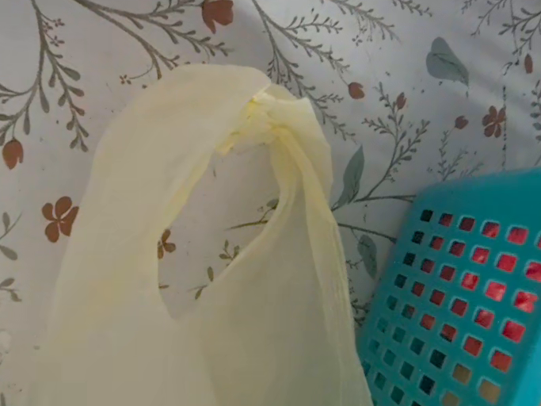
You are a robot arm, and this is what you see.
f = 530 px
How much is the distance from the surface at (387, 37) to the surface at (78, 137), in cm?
I'd say 15.8 cm.
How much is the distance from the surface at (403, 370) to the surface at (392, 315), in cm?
I'd say 2.9 cm.
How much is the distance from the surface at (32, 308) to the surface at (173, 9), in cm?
I'd say 13.0 cm.
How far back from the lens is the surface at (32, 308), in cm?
Close to 21.0 cm.
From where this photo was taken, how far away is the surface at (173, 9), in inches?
Approximately 8.5 in.
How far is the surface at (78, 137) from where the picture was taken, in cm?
About 20.6 cm from the camera.
